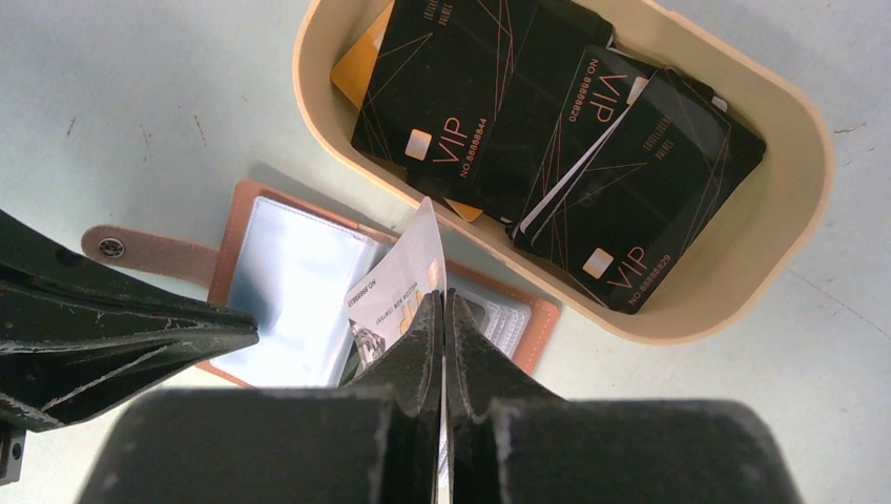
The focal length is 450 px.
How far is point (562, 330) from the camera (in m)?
0.213
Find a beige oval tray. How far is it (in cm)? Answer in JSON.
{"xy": [759, 230], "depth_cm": 17.2}
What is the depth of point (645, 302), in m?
0.190
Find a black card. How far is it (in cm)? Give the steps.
Position in the image: (679, 154)
Edge pixels: (576, 278), (715, 108)
Span in the image = √((715 − 576)² + (278 − 108)²) = 220 px
True span ≈ 8.4 cm
Depth = focal length × true span / span in the image = 450 × 8.4 / 220 = 17.2 cm
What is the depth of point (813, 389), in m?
0.206
